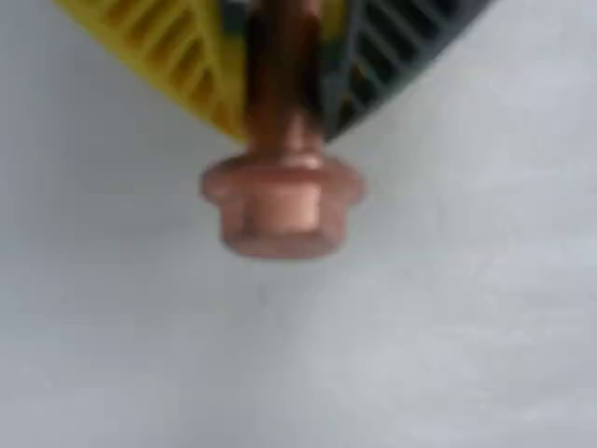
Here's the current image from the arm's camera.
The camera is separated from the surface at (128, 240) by eighteen centimetres.
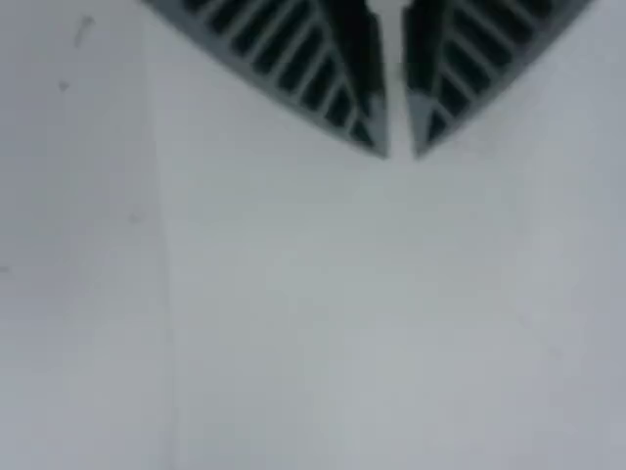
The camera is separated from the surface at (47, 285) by fifteen centimetres.
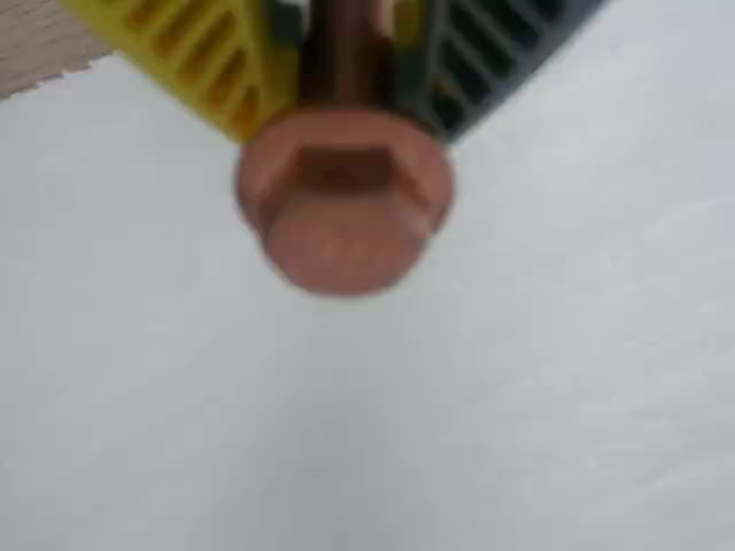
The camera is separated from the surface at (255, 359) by thirty-one centimetres.
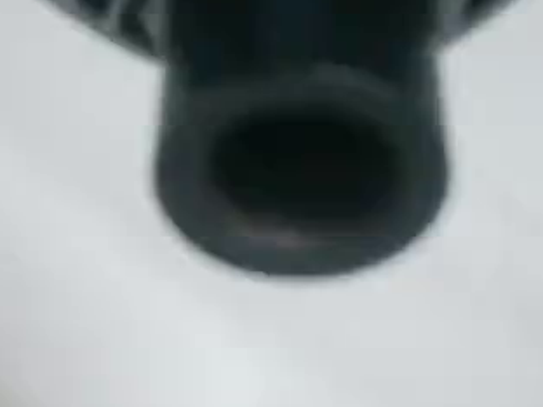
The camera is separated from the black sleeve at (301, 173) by seven centimetres.
